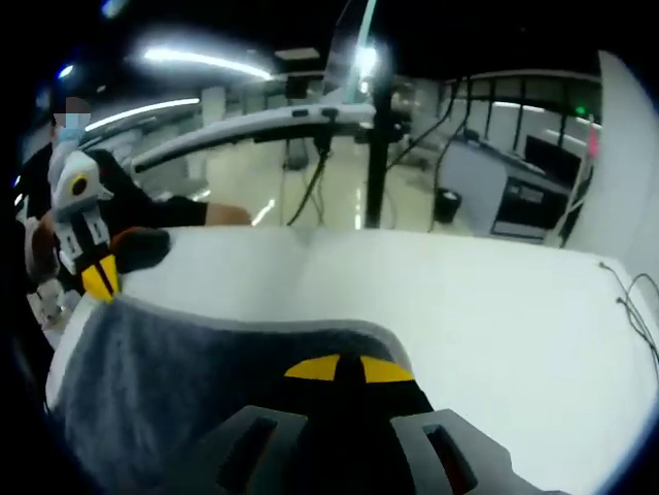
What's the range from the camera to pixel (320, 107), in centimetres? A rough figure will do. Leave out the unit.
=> 16
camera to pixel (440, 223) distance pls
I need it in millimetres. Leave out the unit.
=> 1867
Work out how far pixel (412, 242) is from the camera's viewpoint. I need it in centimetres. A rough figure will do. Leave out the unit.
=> 23
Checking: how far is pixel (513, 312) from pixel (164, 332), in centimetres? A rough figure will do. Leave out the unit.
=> 29
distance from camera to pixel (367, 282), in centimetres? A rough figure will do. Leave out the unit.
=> 18
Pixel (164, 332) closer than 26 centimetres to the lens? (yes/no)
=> Yes.
